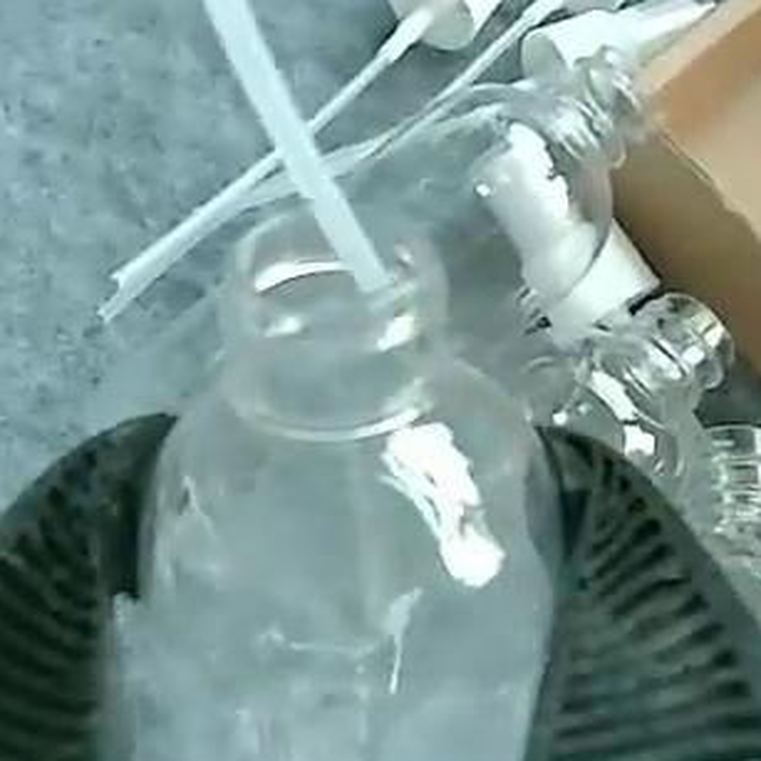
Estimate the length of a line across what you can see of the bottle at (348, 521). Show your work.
Physical size ≈ 4.2 cm
Endpoints: (149, 521), (558, 521)
Size in the image = 558 − 149 = 409 px
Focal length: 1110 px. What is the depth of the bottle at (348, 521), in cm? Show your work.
Depth = focal length × physical size ÷ size in the image = 1110 × 4.2 ÷ 409 = 11.4 cm
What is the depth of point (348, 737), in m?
0.12
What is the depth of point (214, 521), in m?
0.12
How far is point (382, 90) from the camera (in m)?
0.25
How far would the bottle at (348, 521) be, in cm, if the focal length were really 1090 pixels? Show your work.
Depth = focal length × physical size ÷ size in the image = 1090 × 4.2 ÷ 409 = 11.2 cm
